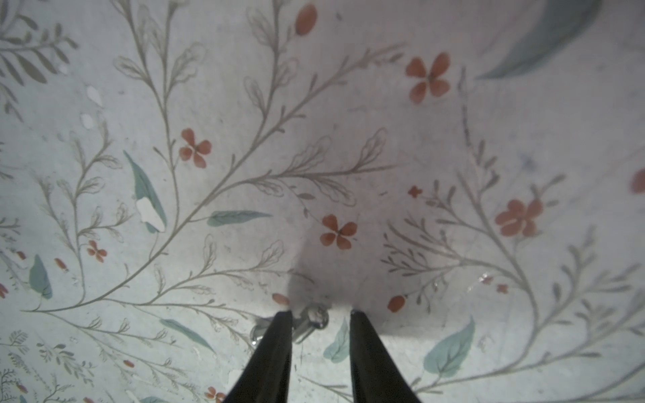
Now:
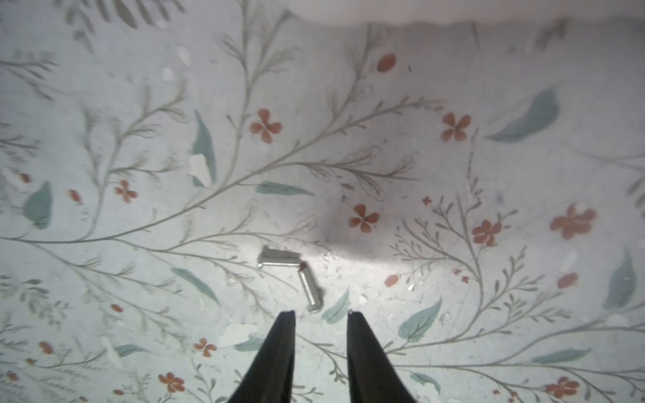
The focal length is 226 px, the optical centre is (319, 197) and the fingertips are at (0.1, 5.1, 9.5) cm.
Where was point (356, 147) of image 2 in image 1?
[301, 144]
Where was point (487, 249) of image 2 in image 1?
[526, 241]
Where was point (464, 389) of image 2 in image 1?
out of view
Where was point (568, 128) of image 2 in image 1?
[626, 20]
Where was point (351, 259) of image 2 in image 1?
[337, 284]
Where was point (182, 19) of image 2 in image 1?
[79, 57]
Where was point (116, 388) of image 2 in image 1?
out of view
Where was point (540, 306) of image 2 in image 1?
[641, 312]
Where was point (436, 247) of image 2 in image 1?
[446, 251]
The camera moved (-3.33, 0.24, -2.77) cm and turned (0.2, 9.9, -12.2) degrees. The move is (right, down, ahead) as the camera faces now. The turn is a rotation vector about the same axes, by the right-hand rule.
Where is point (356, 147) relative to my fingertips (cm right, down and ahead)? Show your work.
Match in image 1: (301, 144)
Lens distortion: small
Corrected for the turn = (301, 144) rotated by (-0.2, -9.9, 12.2) degrees = (273, 137)
Disparity in x = 273 - 356 = -83 px
Pixels from centre = 273 - 319 = -46 px
Depth = (focal length * move right - pixels from centre * move ahead) / disparity = (226 * (-3.33) - (-46) * (-2.77)) / (-83) = (-752.58 - 127.42) / (-83) = -880 / (-83) = 10.6 cm
Right of the camera = (x - centre x) * depth / focal length = (356 - 319) * 10.6 / 226 = 1.7 cm
Down from the camera = (y - centre y) * depth / focal length = (147 - 197) * 10.6 / 226 = -2.3 cm
From the fingertips = (right, down, depth) - fingertips = (1.7, -2.3, 10.6) - (0.1, 5.1, 9.5) = (1.6, -7.4, 1.1) cm
Would the fingertips close on that exact spot? no
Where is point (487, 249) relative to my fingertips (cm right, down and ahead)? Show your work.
Match in image 1: (526, 241)
Lens distortion: small
Corrected for the turn = (526, 241) rotated by (-0.2, -9.9, 12.2) degrees = (452, 270)
Disparity in x = 452 - 487 = -35 px
Pixels from centre = 452 - 319 = 133 px
Depth = (focal length * move right - pixels from centre * move ahead) / disparity = (226 * (-3.33) - 133 * (-2.77)) / (-35) = (-752.58 - (-368.41)) / (-35) = -384.17 / (-35) = 11.0 cm
Right of the camera = (x - centre x) * depth / focal length = (487 - 319) * 11.0 / 226 = 8.2 cm
Down from the camera = (y - centre y) * depth / focal length = (249 - 197) * 11.0 / 226 = 2.5 cm
From the fingertips = (right, down, depth) - fingertips = (8.2, 2.5, 11.0) - (0.1, 5.1, 9.5) = (8.1, -2.6, 1.5) cm
Would the fingertips close on that exact spot? no
